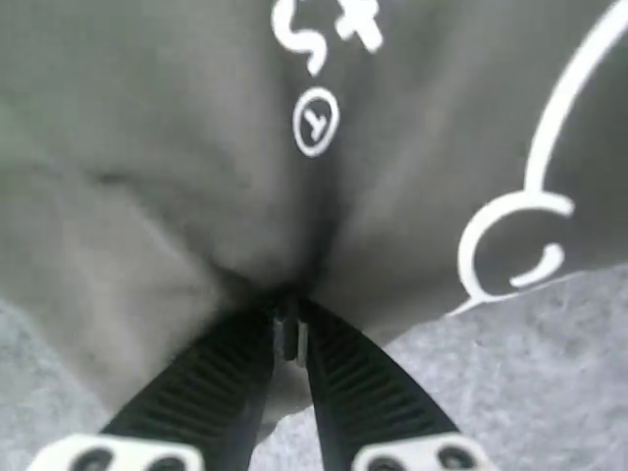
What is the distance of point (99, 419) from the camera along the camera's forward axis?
0.155 m

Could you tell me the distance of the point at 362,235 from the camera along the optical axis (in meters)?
0.117

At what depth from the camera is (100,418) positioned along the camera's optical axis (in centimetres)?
15.5

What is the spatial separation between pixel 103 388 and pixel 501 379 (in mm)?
125

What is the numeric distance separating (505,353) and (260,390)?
7.1 cm

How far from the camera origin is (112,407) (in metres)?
0.147

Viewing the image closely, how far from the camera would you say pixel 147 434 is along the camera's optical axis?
0.079 metres

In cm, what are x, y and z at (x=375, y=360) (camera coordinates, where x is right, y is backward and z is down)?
(1.2, -10.2, 2.9)

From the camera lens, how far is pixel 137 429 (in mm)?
79

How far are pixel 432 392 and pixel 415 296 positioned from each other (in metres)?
0.039

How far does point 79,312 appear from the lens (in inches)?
5.16

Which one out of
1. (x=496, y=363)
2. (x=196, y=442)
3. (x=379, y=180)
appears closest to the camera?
(x=196, y=442)

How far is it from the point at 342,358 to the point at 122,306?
0.070m

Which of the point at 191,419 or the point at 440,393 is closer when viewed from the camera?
the point at 191,419

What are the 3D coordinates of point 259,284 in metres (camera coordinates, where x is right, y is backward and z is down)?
(-0.018, -0.127, 0.014)

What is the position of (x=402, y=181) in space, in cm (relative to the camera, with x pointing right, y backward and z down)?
(1.9, -10.9, -1.4)

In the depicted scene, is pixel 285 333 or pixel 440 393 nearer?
pixel 285 333

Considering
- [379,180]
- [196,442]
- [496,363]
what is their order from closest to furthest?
[196,442], [379,180], [496,363]

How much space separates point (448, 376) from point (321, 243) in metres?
0.058

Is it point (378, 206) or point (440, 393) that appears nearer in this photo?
point (378, 206)

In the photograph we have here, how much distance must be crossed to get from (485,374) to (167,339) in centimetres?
9.7

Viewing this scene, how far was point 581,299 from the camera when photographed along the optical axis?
0.380ft

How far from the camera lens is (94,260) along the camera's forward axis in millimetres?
125
